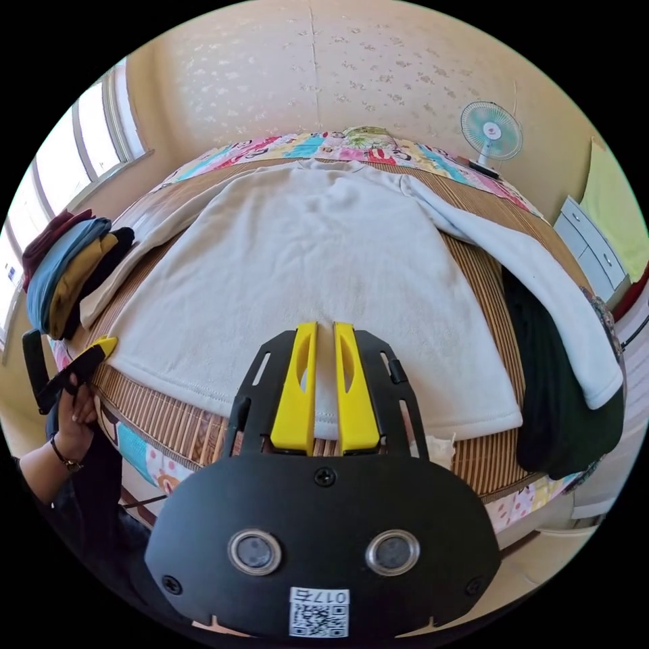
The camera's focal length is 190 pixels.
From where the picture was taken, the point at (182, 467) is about 5 in away.
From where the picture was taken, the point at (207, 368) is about 6 in away.
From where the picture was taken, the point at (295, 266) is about 8 in away.
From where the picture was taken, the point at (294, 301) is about 7 in away.
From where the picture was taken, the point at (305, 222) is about 10 in away.
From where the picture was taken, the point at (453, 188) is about 16 in away.
